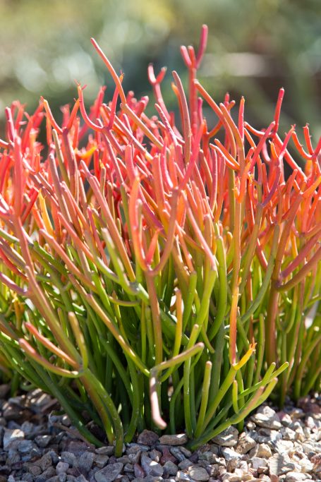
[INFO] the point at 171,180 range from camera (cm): 75.1
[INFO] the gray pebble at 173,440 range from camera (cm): 80.2
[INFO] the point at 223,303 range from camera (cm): 77.2
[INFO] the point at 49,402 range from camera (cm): 93.0
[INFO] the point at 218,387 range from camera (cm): 79.9
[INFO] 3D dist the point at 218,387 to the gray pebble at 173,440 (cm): 6.1
